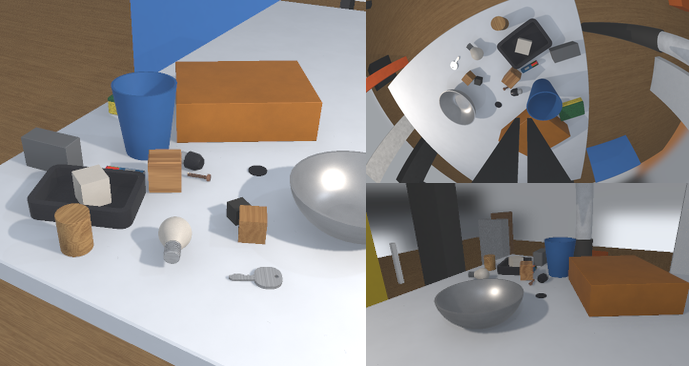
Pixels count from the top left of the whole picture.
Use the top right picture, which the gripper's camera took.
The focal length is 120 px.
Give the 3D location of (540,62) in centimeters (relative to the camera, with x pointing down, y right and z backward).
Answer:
(-8.0, 3.6, -33.0)

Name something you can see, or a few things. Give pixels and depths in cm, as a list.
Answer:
- plug [516,91]: 35.4 cm
- tray [526,34]: 29.1 cm
- cylinder [499,23]: 24.3 cm
- battery [529,66]: 32.3 cm
- cup [543,101]: 35.7 cm
- block [511,78]: 30.9 cm

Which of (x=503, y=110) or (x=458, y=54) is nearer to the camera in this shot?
(x=458, y=54)

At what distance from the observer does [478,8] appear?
0.886 metres

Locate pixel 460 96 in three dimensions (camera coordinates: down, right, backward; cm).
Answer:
(1.8, -23.8, -39.3)

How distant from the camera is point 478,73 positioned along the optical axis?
0.351 meters

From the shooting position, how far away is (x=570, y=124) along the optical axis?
1.445 ft

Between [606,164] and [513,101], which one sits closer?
[513,101]

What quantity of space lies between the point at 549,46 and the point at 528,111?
167 millimetres

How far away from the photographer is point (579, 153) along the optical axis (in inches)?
21.48

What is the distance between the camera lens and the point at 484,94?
0.389 meters

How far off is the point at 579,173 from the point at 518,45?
91.5 centimetres

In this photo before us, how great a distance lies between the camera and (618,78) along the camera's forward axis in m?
1.164

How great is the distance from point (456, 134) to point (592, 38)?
1.296 m

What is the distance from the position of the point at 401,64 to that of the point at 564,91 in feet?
6.419

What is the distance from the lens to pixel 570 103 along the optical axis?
374mm

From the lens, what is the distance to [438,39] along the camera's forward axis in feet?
0.965
